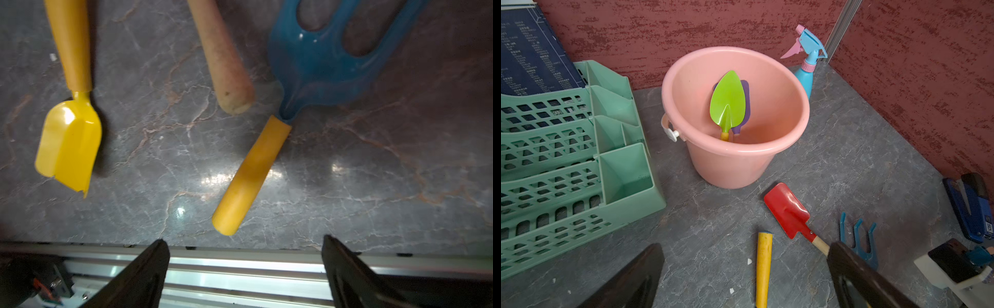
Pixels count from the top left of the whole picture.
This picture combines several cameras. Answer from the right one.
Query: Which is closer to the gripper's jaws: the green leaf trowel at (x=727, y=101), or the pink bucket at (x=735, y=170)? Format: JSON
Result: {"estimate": "pink bucket"}
